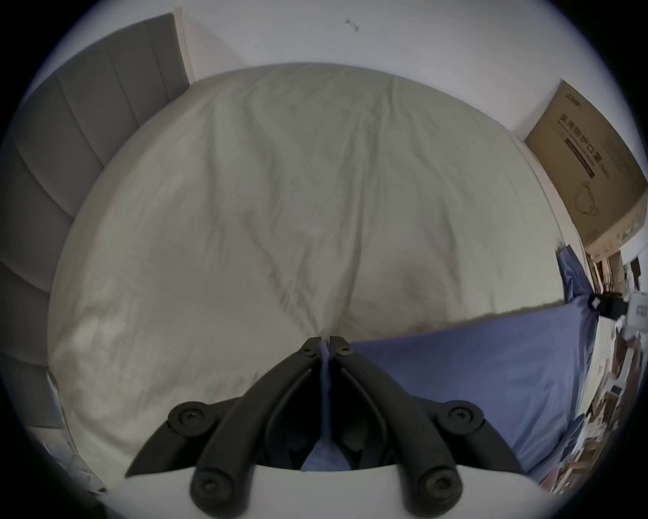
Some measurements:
**Along the viewing direction, how far away is pixel column 199, row 376 (cm)?**
10.3

**Pick the farther one: pixel column 348, row 314 or pixel column 415, row 226.**
pixel column 415, row 226

**What's the distance from my viewpoint to pixel column 311, row 265 (cm)?**
14.0

**Can you estimate how far pixel column 199, row 376 is from pixel column 348, row 314 (cm)?**
11.9

**Pixel column 155, row 282 — depth (cm)?**
12.4

**Next, the distance between pixel column 155, row 282 and pixel column 459, row 322. Give it in cm.**
26.4

**From where this photo was taken, how far away is pixel column 459, row 322 (cm)?**
13.2

**Estimate depth: pixel column 251, row 225. Give it in cm.**
14.8

